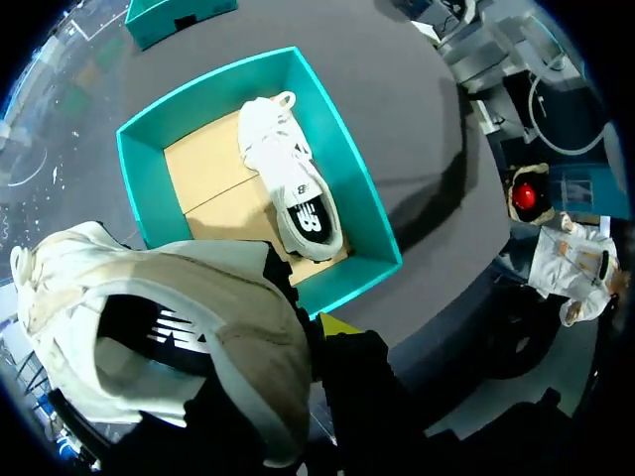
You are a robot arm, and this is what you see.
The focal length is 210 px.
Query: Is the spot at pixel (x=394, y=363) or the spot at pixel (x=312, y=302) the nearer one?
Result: spot at pixel (x=312, y=302)
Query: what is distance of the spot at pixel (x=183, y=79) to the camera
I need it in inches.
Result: 12.3
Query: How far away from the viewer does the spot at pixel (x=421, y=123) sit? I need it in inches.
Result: 16.4
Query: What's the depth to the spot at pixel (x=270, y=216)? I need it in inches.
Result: 14.5
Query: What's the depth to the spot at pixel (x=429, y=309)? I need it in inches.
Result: 18.3
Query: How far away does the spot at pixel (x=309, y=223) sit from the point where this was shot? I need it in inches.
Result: 13.0
